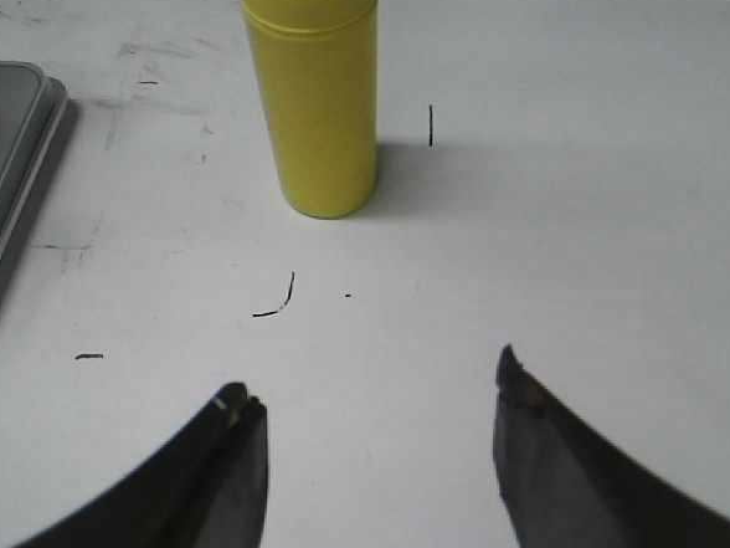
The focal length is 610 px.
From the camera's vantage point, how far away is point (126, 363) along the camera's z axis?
33.8cm

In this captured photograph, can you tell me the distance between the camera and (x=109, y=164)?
0.405 metres

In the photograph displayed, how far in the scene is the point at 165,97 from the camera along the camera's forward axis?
43.4cm

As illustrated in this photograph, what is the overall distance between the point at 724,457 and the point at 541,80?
0.887 feet

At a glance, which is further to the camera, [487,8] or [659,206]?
[487,8]

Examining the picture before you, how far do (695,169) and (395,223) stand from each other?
200 mm

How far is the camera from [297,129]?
30.8 cm

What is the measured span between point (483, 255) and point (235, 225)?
0.154m

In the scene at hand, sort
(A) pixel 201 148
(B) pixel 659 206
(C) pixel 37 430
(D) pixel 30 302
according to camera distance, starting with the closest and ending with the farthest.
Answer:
(C) pixel 37 430, (D) pixel 30 302, (B) pixel 659 206, (A) pixel 201 148

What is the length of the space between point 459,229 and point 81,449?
242 millimetres

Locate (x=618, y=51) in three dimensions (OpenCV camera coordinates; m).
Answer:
(0.189, -0.165, 0.454)

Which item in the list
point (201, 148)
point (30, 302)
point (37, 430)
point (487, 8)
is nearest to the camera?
point (37, 430)

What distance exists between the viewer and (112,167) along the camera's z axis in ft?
1.326

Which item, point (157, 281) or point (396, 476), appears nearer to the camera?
point (396, 476)

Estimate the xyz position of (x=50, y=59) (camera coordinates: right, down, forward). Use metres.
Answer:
(-0.234, -0.160, 0.453)

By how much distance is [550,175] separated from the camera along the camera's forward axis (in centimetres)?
39.8

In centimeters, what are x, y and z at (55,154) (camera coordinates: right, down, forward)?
(-20.6, -8.0, 40.9)

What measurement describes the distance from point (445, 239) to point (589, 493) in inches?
12.02

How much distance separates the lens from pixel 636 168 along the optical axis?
0.400 metres

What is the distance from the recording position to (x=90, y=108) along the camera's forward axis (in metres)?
0.429

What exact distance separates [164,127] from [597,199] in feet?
0.960

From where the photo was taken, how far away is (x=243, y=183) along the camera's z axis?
0.397m

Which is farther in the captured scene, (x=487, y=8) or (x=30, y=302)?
(x=487, y=8)
